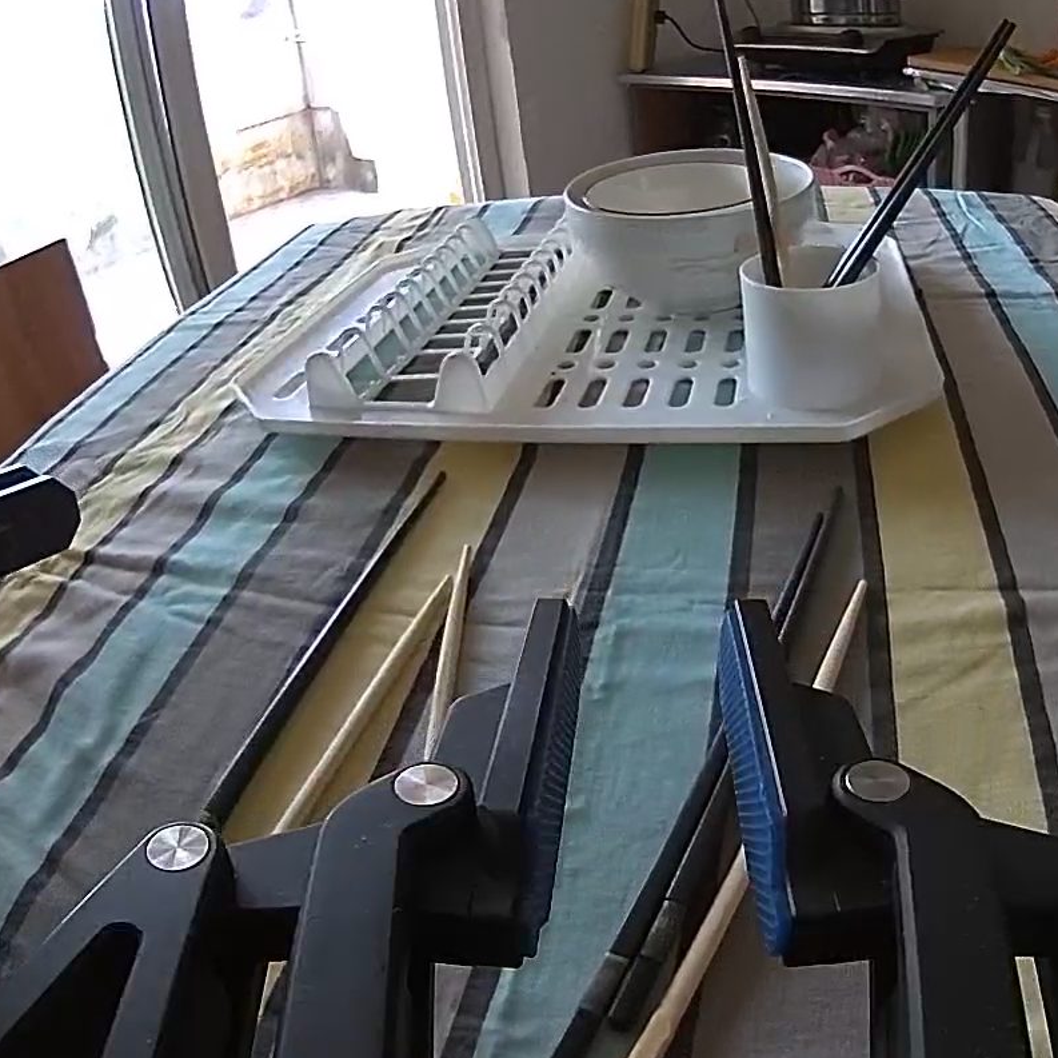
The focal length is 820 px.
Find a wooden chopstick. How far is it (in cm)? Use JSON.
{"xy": [651, 1045], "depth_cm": 15.4}
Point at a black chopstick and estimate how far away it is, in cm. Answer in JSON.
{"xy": [851, 262], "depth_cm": 38.6}
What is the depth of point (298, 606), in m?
0.306
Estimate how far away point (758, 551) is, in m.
0.318
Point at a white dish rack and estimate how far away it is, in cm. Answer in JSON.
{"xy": [488, 352], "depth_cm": 43.8}
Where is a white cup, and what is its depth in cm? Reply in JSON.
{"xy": [807, 340], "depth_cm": 36.4}
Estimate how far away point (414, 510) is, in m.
0.353
